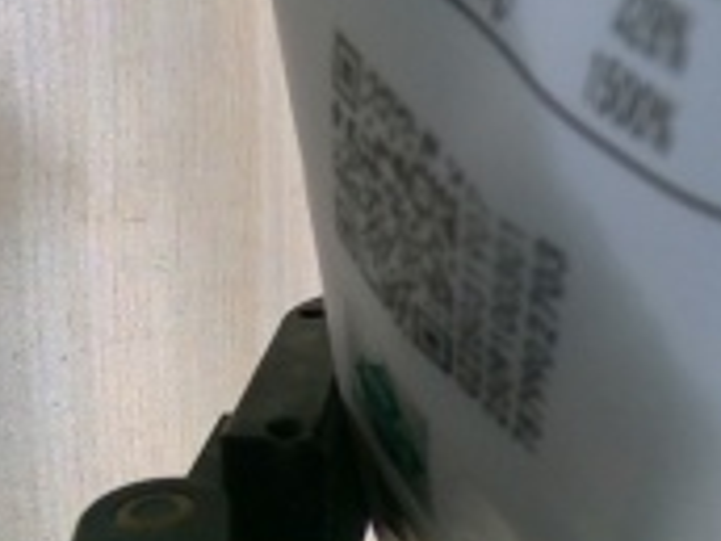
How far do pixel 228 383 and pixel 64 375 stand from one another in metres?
0.038

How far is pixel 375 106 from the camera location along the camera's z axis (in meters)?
0.065

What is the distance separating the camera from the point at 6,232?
0.540 ft

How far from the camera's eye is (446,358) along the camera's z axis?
6.9 centimetres

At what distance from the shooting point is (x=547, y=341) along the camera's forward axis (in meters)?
0.060

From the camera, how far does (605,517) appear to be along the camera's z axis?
6.4 centimetres

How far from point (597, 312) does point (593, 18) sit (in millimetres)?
18

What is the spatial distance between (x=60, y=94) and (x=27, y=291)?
35 mm

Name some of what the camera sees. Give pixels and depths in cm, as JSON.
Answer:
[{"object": "pouch", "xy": [588, 115], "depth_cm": 5.1}]

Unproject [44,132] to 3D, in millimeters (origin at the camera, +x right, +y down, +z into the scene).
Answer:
(-54, -24, 167)

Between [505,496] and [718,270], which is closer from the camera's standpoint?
[718,270]

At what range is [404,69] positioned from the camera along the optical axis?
0.200 ft

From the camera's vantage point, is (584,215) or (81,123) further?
(81,123)

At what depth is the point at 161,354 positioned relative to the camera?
7.47 inches

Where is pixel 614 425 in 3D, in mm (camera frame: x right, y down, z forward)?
(17, 10, 59)

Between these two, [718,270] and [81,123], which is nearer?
[718,270]

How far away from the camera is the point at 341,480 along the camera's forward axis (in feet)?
0.277

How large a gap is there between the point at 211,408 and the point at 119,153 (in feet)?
0.191
